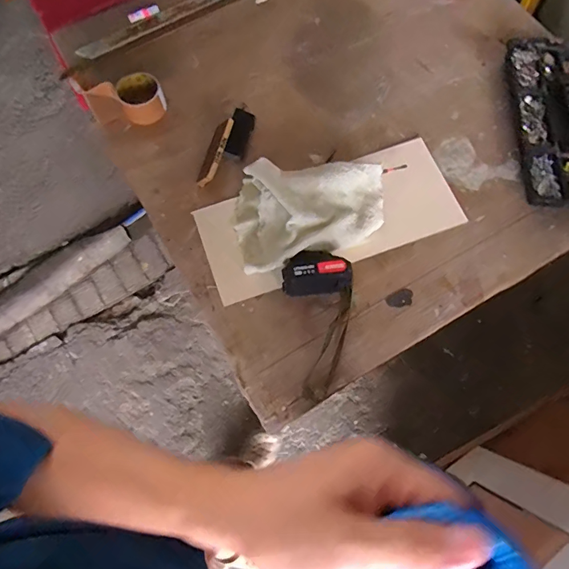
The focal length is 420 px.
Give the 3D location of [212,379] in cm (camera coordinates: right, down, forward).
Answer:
(-24.1, 32.1, 140.5)

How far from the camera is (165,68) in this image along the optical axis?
0.890 metres

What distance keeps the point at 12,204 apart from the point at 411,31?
151.9cm

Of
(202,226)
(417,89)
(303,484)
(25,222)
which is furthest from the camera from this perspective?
(25,222)

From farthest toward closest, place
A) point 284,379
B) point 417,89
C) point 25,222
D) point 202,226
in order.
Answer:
point 25,222 → point 417,89 → point 202,226 → point 284,379

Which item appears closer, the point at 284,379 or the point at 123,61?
the point at 284,379

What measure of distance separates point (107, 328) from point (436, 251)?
3.853 ft

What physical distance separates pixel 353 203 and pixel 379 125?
204 millimetres

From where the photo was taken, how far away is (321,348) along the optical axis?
0.648 m

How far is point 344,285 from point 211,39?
61.6cm

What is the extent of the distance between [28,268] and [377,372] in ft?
4.251

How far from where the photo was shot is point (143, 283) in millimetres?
1538

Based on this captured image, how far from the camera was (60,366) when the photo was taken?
1.428 meters

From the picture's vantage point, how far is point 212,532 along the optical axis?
0.210m

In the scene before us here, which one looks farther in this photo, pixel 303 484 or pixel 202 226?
pixel 202 226

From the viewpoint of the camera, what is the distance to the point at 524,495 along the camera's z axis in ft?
3.526

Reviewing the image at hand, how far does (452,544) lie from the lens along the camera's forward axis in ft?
0.588

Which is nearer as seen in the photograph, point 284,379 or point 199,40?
point 284,379

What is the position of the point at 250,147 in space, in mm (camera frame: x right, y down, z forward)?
(-64, -255, 780)

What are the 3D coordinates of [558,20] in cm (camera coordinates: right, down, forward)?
(92.1, -88.8, 140.5)

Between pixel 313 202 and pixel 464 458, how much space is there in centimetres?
104.7

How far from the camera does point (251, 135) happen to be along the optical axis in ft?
2.576

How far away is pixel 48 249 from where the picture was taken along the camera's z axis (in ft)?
5.084
